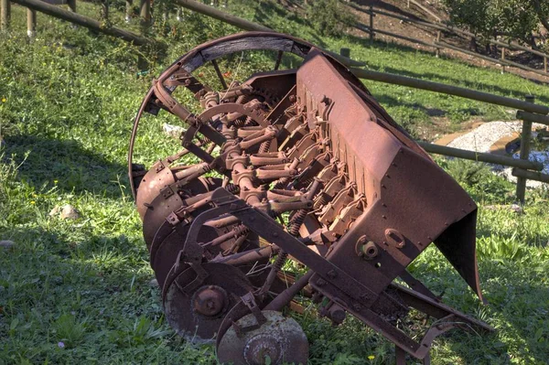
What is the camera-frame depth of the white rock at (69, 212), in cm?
627.7
